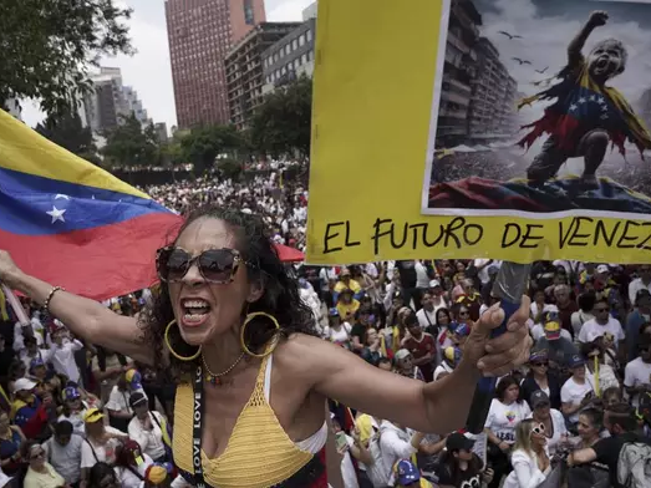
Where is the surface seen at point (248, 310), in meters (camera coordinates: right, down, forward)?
(-0.23, 0.20, 2.07)

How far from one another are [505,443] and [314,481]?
371cm

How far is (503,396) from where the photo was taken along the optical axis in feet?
17.6

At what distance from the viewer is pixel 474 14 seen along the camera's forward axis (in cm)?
143

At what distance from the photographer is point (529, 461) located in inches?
186

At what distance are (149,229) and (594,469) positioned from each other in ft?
10.3

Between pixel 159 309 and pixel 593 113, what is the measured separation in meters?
1.43

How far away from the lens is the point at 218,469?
6.13 feet

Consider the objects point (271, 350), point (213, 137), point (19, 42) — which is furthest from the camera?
point (213, 137)

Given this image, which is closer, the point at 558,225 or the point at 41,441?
the point at 558,225

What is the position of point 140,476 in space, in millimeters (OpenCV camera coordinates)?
(-1430, 1790, 5243)

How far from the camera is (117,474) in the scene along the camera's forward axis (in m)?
5.20

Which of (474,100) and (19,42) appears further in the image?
(19,42)

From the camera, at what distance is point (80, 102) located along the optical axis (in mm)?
7745

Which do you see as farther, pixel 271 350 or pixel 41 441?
pixel 41 441

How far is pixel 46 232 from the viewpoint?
11.9 ft

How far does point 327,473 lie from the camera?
2.10 m

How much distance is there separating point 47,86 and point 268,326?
5583 millimetres

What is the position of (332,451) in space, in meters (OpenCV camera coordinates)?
(0.02, 0.66, 2.16)

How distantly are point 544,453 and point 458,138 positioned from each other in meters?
3.99

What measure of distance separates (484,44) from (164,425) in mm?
5062

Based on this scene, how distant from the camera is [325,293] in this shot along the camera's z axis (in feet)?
39.5

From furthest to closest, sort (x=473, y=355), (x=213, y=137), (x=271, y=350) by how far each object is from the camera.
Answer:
(x=213, y=137)
(x=271, y=350)
(x=473, y=355)
